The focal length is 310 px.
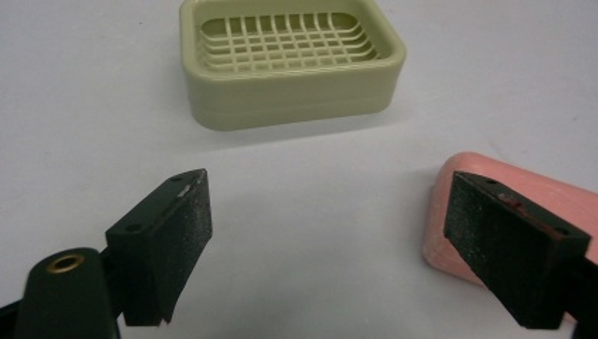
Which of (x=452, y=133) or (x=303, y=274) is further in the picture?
(x=452, y=133)

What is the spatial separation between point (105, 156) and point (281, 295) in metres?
0.111

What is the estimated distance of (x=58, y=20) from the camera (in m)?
0.212

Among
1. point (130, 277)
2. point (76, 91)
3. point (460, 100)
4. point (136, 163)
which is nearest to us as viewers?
point (130, 277)

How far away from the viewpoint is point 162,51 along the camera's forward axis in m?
0.202

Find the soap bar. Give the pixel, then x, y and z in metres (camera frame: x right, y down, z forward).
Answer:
[560,198], at (0.110, 0.012, 0.127)

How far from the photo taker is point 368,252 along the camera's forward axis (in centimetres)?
13.7

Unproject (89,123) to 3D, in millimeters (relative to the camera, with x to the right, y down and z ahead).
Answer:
(-113, -25, 163)

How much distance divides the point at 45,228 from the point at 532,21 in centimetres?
37.5

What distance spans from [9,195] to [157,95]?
0.084m

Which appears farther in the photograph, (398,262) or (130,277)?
(398,262)

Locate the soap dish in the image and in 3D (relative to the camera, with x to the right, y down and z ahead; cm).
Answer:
(289,60), at (-0.6, -6.5, 18.1)

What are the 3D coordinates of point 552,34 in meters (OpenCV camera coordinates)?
(0.214, -0.114, 0.257)

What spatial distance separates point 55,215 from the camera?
0.438ft

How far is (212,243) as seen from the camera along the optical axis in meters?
0.133

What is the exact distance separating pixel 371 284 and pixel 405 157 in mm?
74

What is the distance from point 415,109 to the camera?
0.191 meters

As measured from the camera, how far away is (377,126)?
0.180 m

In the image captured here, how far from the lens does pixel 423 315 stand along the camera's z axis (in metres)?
0.123
